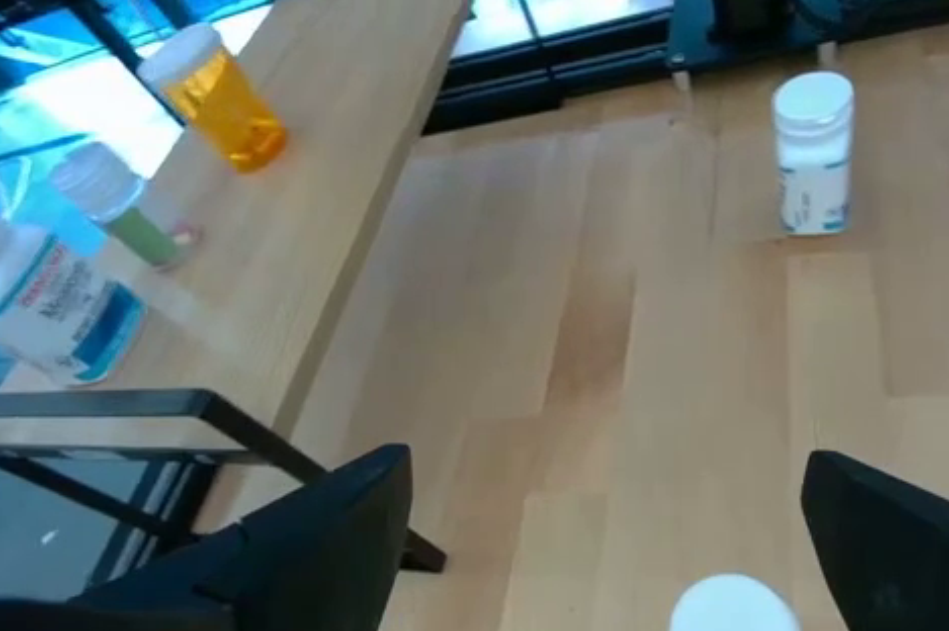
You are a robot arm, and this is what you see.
**To get the white cap at (735, 627) out of the picture by the longest sideways route, do I slide it left or right?
[A] left
[B] right**
[A]

**From the camera's view, which of the two is not the leftmost: the white bottle at (29, 300) or the white cap at (735, 627)?
[A] the white bottle
[B] the white cap**
[B]

**If a person described the orange bottle at (191, 69) as being to the left of the white bottle at (29, 300) here, did they make an error?
[A] no
[B] yes**
[B]

